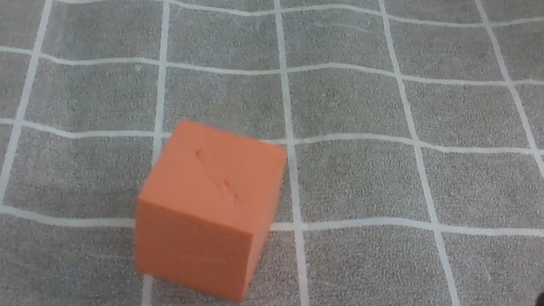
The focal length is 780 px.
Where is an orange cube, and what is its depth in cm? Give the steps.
Position in the image: (207, 200)
Opposite edges: (183, 285), (227, 132)
Apparent span = sqrt((227 - 183)^2 + (285 - 132)^2) = 159 px
Real span: about 4.7 cm
Depth = focal length * real span / apparent span = 780 * 4.7 / 159 = 23.1 cm
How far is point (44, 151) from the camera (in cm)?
26.7
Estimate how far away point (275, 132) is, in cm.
29.0
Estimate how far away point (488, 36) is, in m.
0.350
